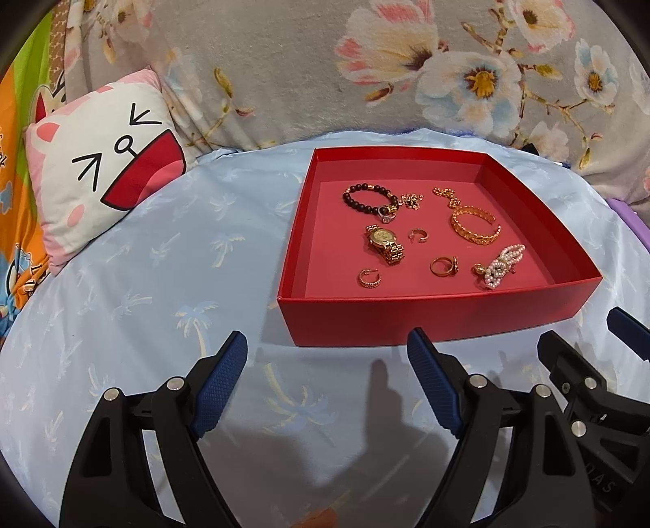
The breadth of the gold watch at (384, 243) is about 22 mm.
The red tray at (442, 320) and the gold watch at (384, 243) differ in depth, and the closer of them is the red tray.
